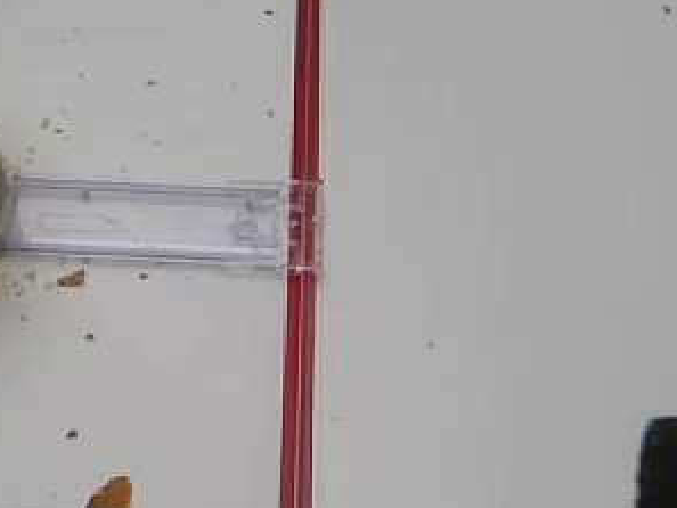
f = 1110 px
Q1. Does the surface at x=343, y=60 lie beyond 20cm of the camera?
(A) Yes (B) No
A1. A

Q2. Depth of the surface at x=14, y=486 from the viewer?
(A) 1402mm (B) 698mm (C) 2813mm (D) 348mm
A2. D

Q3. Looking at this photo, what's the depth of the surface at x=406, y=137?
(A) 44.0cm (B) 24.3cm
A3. A

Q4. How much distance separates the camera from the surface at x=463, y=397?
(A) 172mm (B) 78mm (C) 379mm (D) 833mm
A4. C

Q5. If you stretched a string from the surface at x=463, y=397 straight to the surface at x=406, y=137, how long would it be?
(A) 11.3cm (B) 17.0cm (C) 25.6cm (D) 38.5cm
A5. A

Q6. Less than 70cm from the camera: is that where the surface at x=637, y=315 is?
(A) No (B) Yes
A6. B

